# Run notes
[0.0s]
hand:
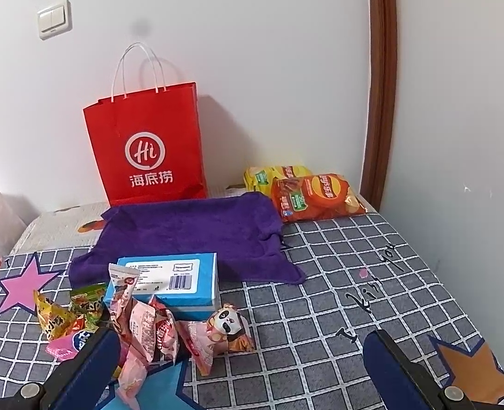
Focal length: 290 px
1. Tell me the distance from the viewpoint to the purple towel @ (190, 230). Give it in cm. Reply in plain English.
Approximately 56.3 cm.
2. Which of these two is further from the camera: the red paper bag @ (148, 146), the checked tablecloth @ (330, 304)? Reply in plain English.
The red paper bag, it's more distant.
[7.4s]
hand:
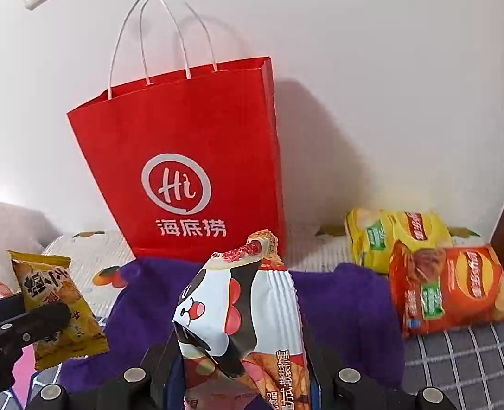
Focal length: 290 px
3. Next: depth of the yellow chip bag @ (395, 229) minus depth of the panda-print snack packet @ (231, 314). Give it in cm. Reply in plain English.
Just about 28.0 cm.
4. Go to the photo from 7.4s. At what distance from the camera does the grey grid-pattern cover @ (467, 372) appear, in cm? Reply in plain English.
Maybe 21.8 cm.
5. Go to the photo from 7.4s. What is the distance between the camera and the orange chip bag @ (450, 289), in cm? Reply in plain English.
Roughly 27.3 cm.
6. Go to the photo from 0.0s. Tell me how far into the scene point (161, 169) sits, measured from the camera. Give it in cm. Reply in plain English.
57.8 cm.
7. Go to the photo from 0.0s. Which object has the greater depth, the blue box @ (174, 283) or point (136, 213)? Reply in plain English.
It's point (136, 213).
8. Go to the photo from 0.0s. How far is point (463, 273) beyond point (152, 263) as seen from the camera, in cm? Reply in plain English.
Point (463, 273) is farther by 8.8 cm.
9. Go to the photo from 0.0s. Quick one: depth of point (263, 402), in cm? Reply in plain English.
26.1 cm or so.
